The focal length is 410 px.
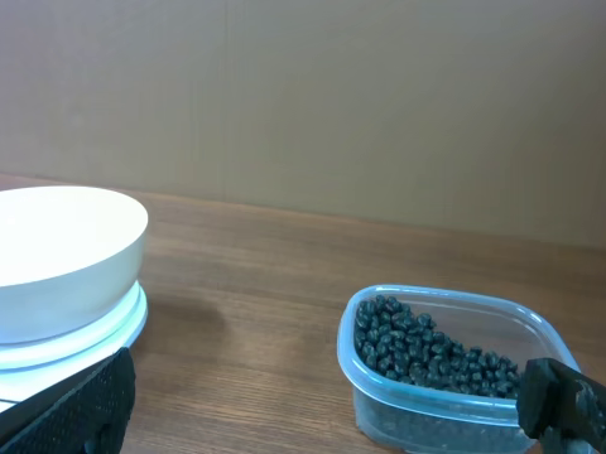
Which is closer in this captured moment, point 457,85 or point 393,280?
point 393,280

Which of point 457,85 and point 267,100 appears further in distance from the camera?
point 267,100

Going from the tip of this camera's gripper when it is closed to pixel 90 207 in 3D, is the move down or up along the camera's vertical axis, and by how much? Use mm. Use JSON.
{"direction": "up", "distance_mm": 53}

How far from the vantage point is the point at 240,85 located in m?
0.583

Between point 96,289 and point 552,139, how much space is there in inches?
22.56

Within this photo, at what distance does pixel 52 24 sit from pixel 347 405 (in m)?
0.632

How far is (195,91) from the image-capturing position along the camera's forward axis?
59.7cm

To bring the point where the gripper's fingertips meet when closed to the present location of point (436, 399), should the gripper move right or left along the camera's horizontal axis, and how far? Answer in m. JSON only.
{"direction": "right", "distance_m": 0.071}

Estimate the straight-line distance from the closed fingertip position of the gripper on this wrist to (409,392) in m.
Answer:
0.164

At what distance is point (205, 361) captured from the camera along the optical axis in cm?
35.0

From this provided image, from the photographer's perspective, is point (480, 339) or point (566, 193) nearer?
point (480, 339)

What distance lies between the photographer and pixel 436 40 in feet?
1.693

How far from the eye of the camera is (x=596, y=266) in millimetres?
542

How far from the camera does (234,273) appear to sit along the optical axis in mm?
473

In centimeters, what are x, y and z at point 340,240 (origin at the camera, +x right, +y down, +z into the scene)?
(5.2, 1.8, 56.4)

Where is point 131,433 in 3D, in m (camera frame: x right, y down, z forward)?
(-0.116, 0.141, 0.288)

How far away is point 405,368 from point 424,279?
0.234 meters

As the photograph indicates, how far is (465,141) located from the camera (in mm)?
563

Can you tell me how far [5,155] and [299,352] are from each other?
0.619 meters

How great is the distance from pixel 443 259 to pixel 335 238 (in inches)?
5.86

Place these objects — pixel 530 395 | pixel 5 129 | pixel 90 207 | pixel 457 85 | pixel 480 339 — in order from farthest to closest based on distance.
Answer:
pixel 5 129
pixel 457 85
pixel 90 207
pixel 480 339
pixel 530 395

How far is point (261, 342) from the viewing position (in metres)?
0.374

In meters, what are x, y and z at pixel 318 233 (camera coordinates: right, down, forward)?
(0.023, 0.010, 0.575)

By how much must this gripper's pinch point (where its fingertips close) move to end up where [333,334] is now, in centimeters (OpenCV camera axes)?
(2.3, 6.8, 29.3)

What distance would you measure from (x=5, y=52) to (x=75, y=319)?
1.719ft

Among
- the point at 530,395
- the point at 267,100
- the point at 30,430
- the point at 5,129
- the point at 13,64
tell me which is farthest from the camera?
the point at 5,129

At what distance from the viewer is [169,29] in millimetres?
567
